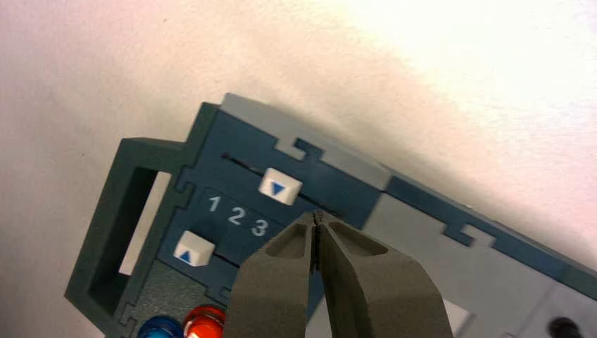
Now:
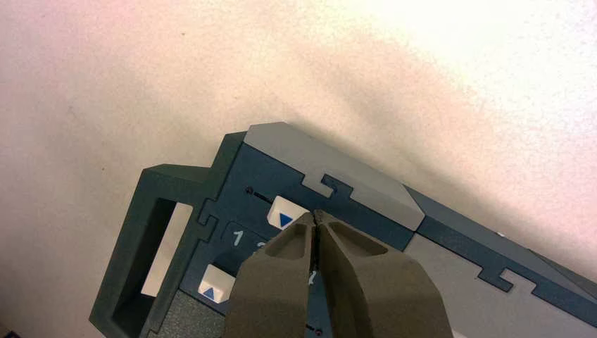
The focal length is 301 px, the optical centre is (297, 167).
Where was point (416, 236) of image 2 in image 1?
[385, 195]
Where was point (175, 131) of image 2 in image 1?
[156, 115]
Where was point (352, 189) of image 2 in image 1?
[323, 151]
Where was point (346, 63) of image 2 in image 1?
[321, 47]
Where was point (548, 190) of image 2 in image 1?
[511, 165]
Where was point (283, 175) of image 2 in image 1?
[257, 140]
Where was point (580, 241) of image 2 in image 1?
[541, 213]
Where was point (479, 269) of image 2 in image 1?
[444, 225]
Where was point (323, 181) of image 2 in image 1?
[296, 145]
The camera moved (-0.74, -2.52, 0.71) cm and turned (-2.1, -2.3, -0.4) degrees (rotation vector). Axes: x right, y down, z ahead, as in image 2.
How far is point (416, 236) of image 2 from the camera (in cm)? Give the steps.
Same point in image 1: (385, 195)
Lens distortion: small
With the camera's turn undone = (385, 195) rotated by (2.1, 2.3, 0.4) degrees = (398, 185)
Disparity in y = 185 - 236 = -51 px
Pixels from centre = 185 - 167 = 18 px
Depth = (focal length × move down - pixels from centre × move ahead) / disparity = (301 × (-2.52) - 18 × 0.71) / (-51) = (-758.52 - 12.78) / (-51) = -771.3 / (-51) = 15.1 cm
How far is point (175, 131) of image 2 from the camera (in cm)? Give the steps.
Same point in image 1: (156, 115)
Lens distortion: small
With the camera's turn undone = (156, 115) rotated by (2.1, 2.3, 0.4) degrees = (170, 104)
Disparity in y = 104 - 131 = -27 px
Pixels from centre = 104 - 167 = -63 px
Depth = (focal length × move down - pixels from centre × move ahead) / disparity = (301 × (-2.52) - (-63) × 0.71) / (-27) = (-758.52 - (-44.73)) / (-27) = -713.79 / (-27) = 26.4 cm
